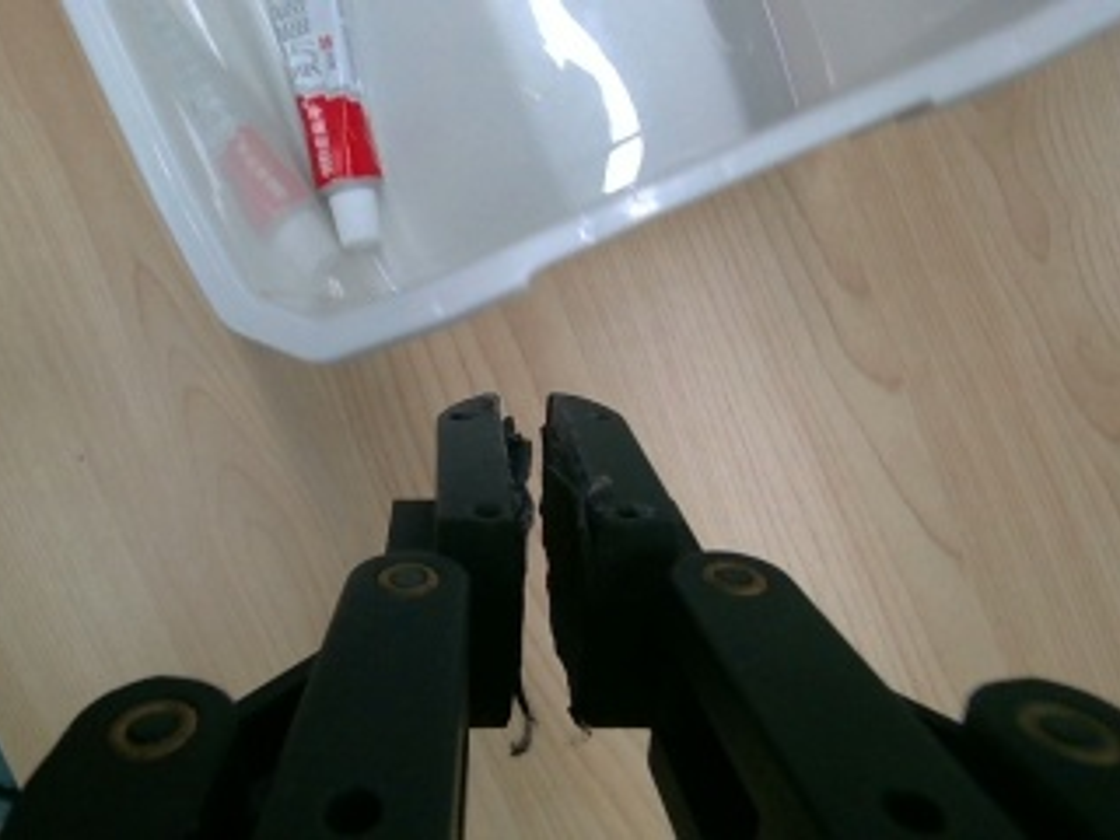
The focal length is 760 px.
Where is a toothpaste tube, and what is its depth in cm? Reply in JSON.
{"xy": [323, 124], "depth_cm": 23.0}
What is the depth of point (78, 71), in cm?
25.3
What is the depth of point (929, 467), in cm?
25.8
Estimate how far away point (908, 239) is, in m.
0.249
